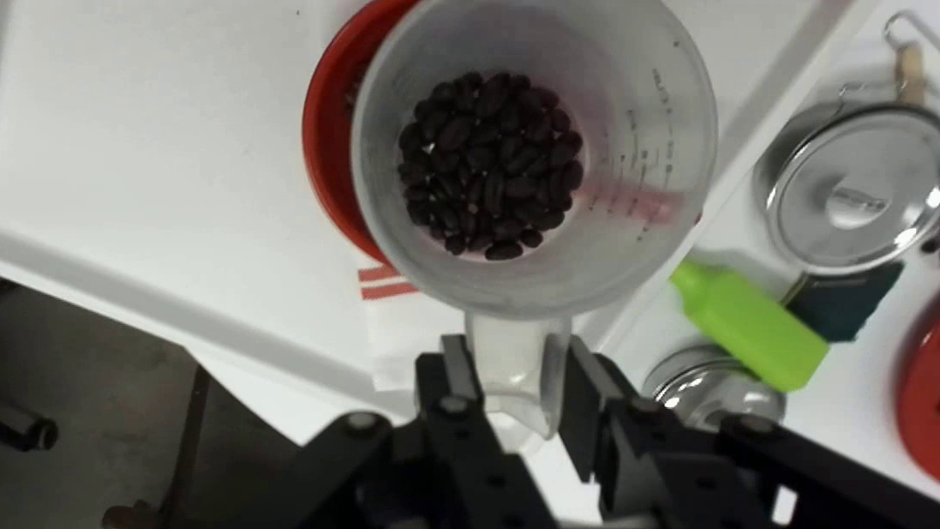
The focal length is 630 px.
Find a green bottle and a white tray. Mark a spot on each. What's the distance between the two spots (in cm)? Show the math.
Green bottle: at (732, 311), depth ≈ 37.8 cm
White tray: at (119, 194), depth ≈ 41.6 cm
Offset in the image plane ≈ 39.2 cm
Depth offset = 41.6 - 37.8 = 3.8 cm
Total distance = √(offset in the image plane² + depth offset²) = √(39.2² + 3.8²) = 39.4 cm
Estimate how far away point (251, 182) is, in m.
0.409
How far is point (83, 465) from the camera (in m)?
1.615
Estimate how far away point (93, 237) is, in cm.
43.2
